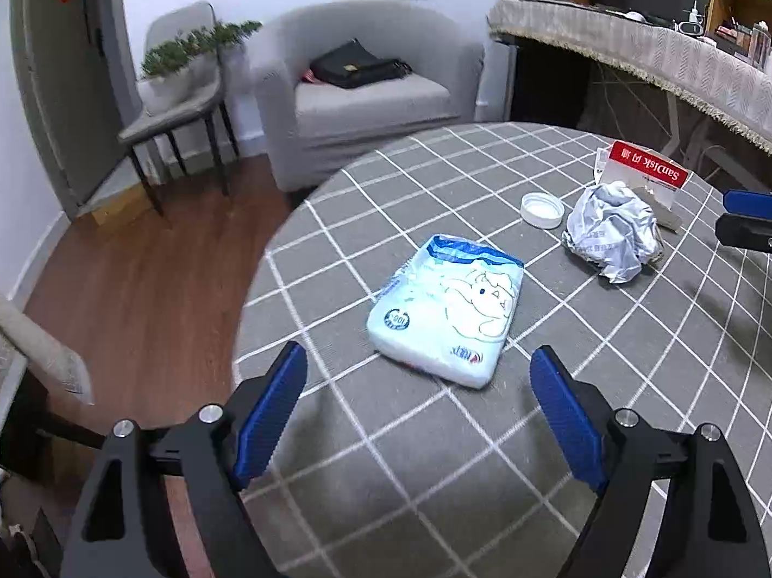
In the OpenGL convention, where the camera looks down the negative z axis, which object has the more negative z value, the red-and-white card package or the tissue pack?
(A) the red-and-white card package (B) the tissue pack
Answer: A
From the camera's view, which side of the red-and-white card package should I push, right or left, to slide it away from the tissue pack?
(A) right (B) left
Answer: B
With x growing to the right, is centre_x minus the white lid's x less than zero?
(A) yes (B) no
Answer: A
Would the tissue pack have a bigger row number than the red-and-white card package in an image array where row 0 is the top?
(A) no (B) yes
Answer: B
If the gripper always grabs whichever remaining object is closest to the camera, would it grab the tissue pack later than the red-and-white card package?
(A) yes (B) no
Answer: B
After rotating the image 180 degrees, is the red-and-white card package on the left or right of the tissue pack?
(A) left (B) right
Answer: A
